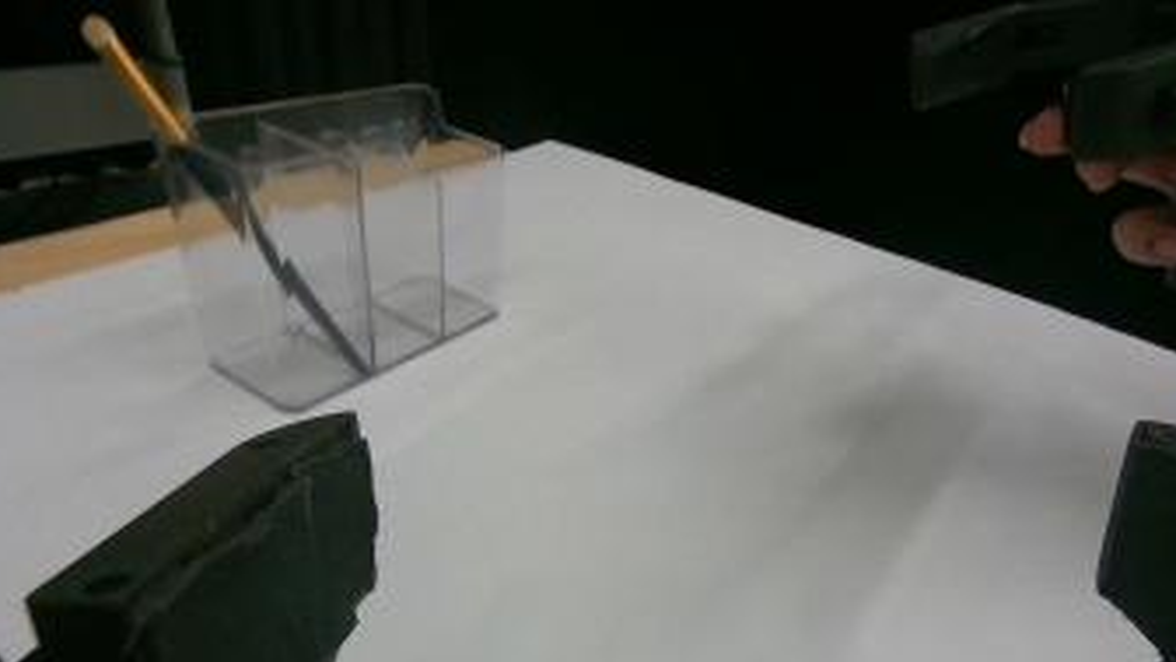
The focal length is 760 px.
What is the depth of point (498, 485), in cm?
29.4
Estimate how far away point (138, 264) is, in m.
0.39
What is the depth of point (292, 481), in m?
0.07
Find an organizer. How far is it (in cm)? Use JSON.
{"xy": [337, 197], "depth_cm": 28.2}
